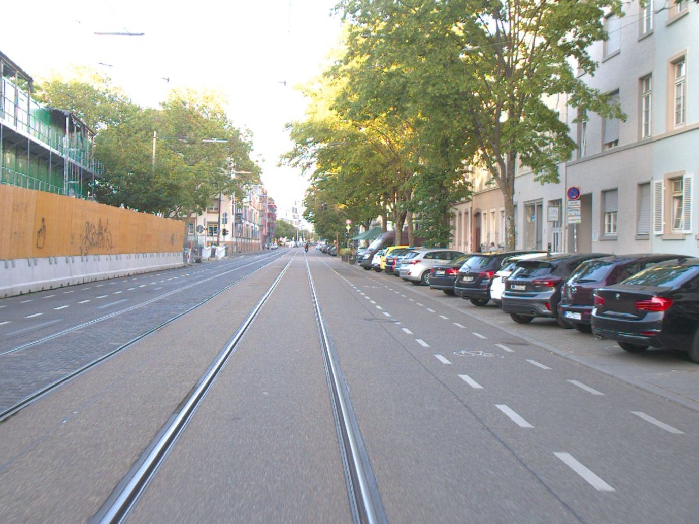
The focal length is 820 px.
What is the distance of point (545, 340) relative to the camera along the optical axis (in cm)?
1515

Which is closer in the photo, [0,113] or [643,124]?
[643,124]

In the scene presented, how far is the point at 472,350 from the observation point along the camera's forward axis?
13.3m

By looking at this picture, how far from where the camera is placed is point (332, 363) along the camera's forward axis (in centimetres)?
1115

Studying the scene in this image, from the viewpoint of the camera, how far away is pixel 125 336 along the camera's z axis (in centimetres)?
1401

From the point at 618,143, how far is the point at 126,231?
22.1 m

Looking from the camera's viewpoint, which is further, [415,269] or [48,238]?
[415,269]

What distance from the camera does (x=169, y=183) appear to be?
6175cm

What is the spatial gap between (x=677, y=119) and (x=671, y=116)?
0.66 ft

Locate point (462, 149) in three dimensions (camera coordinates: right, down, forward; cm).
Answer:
(392, -373, 2846)

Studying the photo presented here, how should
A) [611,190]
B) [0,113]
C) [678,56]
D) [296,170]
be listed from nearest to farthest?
[678,56] < [611,190] < [0,113] < [296,170]

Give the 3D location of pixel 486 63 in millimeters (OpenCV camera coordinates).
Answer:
(4295, -5931, 25702)

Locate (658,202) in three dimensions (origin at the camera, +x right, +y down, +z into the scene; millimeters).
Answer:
(9400, -1731, 25225)

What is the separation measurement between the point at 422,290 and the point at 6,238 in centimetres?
1523

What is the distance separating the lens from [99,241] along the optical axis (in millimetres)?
33283

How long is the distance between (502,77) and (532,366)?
53.5 ft

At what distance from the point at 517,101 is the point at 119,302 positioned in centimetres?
1339

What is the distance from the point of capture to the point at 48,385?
8.96m

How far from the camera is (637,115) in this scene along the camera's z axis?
27.0m

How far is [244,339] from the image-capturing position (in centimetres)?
1349

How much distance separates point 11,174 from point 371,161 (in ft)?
65.6

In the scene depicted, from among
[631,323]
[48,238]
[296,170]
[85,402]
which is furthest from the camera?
[296,170]

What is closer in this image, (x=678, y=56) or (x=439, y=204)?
(x=678, y=56)
